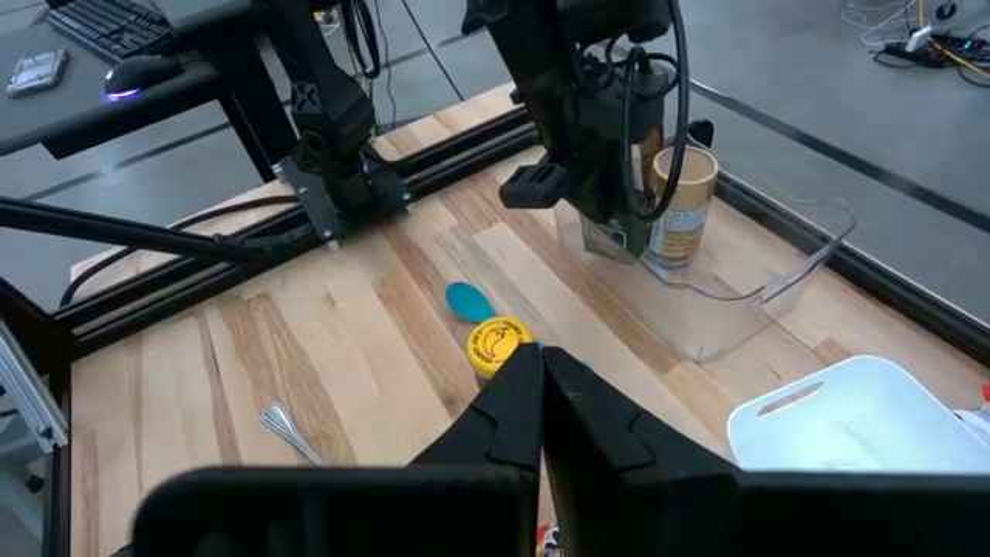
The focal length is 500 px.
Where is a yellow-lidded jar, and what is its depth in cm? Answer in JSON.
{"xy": [500, 333], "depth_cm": 37.2}
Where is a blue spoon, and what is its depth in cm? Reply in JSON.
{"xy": [469, 304], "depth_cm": 52.6}
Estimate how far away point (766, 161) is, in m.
2.060
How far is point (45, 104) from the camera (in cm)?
85.1
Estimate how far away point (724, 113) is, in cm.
232.6
